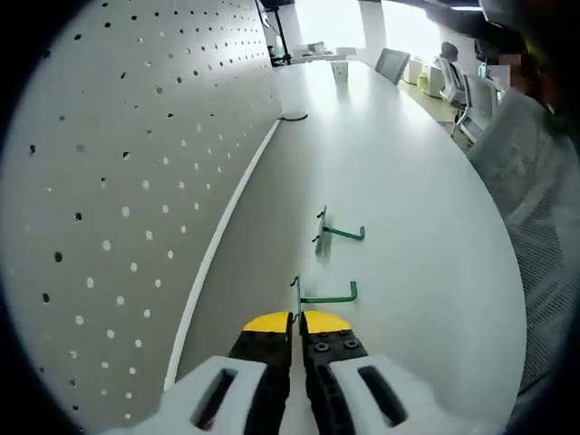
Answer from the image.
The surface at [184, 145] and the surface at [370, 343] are 21.1 centimetres apart.
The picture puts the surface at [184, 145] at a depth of 13.2 centimetres.
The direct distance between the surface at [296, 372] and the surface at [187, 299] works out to 11.0 centimetres.
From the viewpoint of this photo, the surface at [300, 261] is 16.2 centimetres away.
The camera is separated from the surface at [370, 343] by 10.8 centimetres.
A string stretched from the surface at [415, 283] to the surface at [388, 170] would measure 14.4 centimetres.
